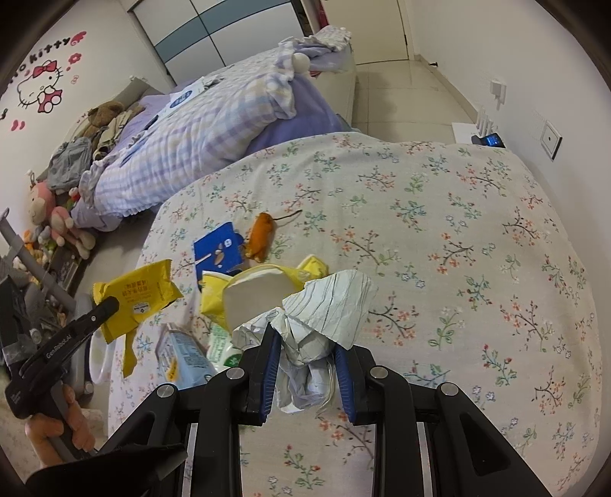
Input: Estimate the distance from the camera to point (248, 305).
Output: Around 198 mm
Input: If I'm looking through this camera, how far away is point (164, 389)?
Output: Around 62 mm
Input: Which sits further from the lens, point (209, 117) or point (484, 312)?
Output: Point (209, 117)
Input: Would you say point (151, 108) lies more than 2000 mm from where the camera is? Reply YES or NO.
Output: NO
Input: Which has the larger distance to the camera, point (431, 384) or point (491, 175)?
Output: Point (491, 175)
